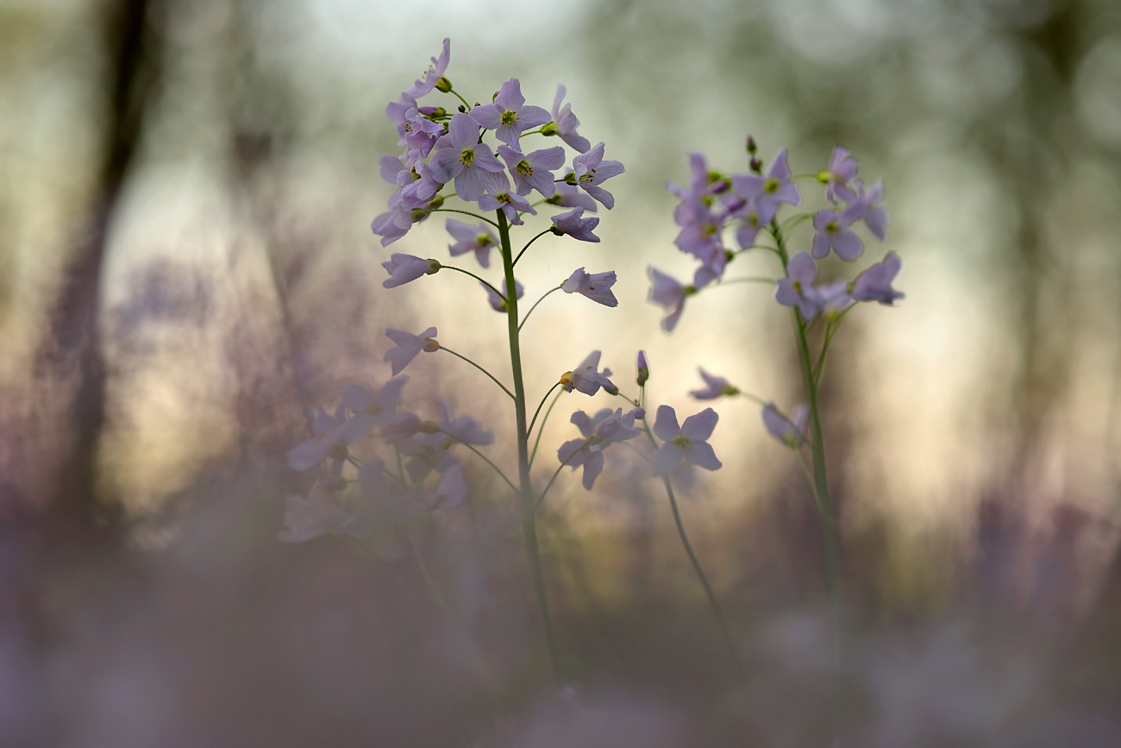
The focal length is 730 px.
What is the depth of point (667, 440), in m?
0.17
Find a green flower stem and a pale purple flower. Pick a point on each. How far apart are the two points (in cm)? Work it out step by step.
Green flower stem: at (821, 486), depth ≈ 16.3 cm
Pale purple flower: at (463, 158), depth ≈ 15.6 cm
Gap across the image ≈ 10.6 cm
Depth gap = 16.3 − 15.6 = 0.7 cm
Total distance = √(gap across the image² + depth gap²) = √(10.6² + 0.7²) = 10.6 cm
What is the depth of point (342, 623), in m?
0.19
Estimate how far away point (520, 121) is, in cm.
16.2
